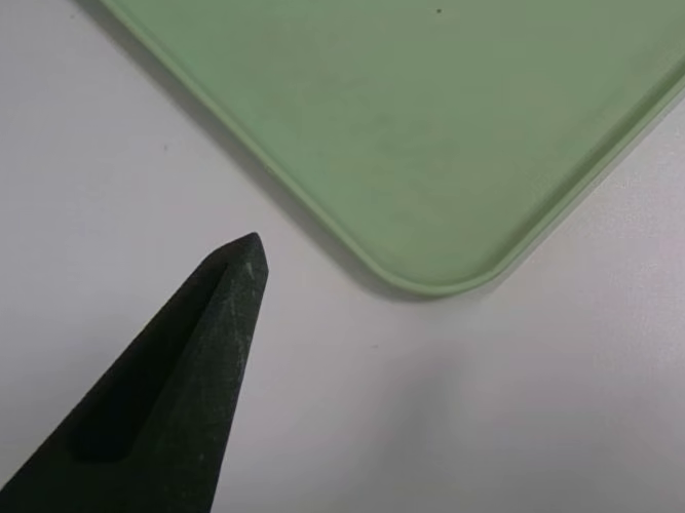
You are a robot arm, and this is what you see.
Q1. Next, the distance between the point at (306, 507) and the point at (453, 385). Use inches. Just the number.
A1. 2.6

Q2. Estimate the camera's range to the point at (43, 180). Use inches. Just the number.
A2. 10.3

Q3. How far is the point at (250, 433) located from the point at (474, 8) (inches)? Just the number.
A3. 7.0

Q4. distance from camera to the point at (306, 507) (inches)? Just the number.
A4. 9.1

Q5. Please tell me the depth of the point at (432, 220) as seen from the camera. Use inches. Just the number.
A5. 9.5

Q6. What's the camera depth reading for the point at (250, 433) (inches)? Just the number.
A6. 9.4

